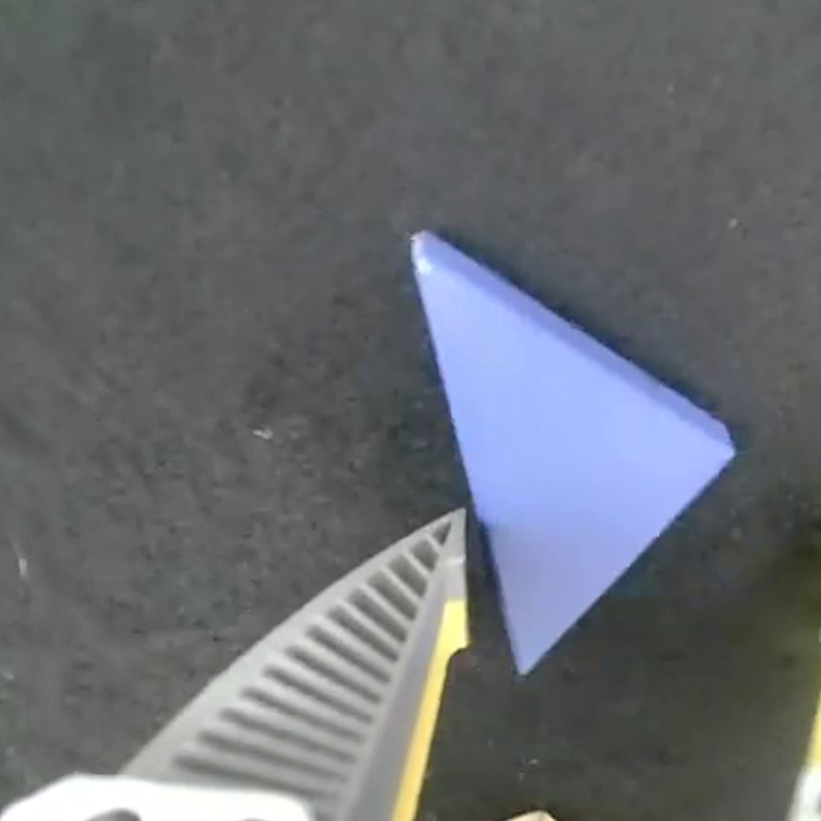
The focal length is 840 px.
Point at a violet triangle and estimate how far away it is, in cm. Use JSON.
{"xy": [561, 437], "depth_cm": 10.7}
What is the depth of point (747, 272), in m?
0.098
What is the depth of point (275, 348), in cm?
10.6
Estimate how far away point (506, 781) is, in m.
0.140
